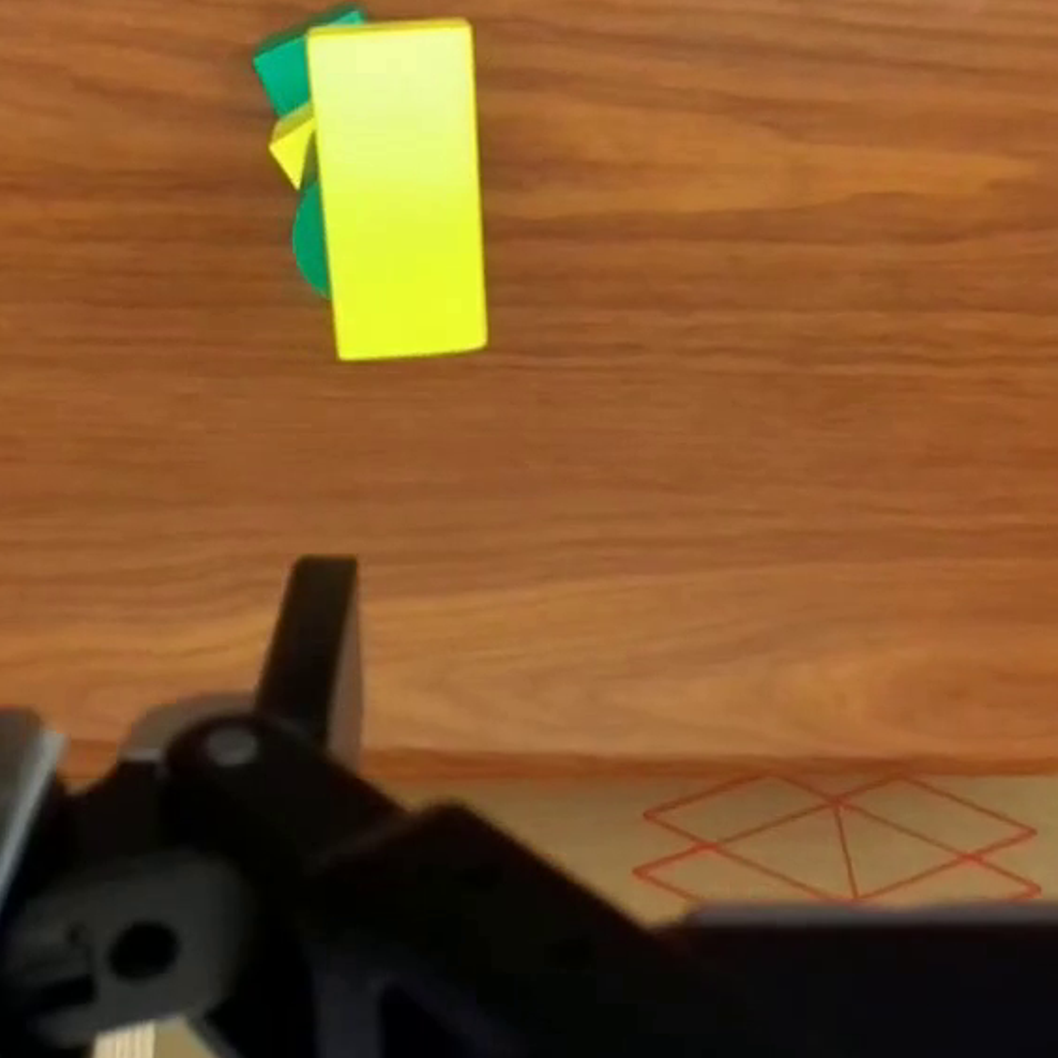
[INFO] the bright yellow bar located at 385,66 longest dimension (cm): 6
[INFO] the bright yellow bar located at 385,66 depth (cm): 23
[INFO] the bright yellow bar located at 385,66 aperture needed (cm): 3
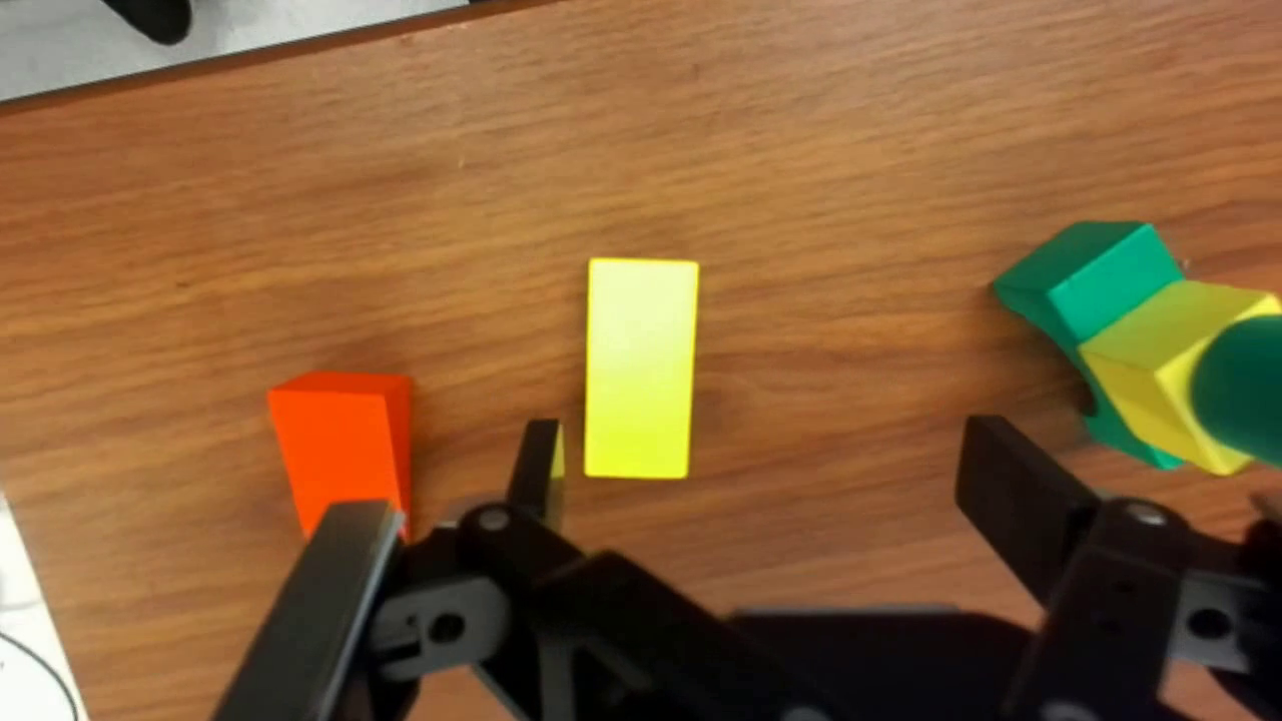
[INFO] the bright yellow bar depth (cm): 19
